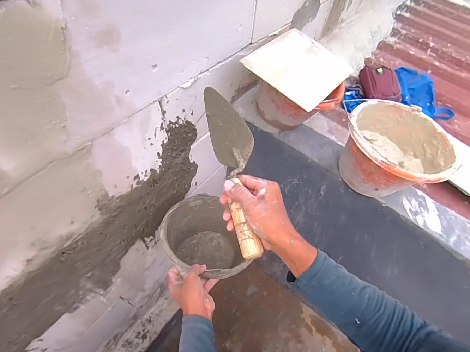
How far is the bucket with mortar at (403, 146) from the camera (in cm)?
60.7
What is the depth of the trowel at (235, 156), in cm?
42.9
